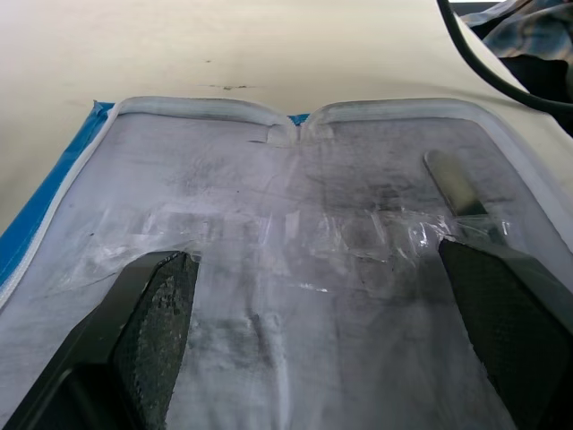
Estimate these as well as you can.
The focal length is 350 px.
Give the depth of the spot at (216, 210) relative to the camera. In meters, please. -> 0.116 m
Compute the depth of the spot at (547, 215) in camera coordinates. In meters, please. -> 0.112 m
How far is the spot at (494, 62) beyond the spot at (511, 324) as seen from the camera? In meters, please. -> 0.131 m
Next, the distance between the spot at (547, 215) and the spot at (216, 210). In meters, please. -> 0.107 m
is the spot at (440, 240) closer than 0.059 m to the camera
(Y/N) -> N
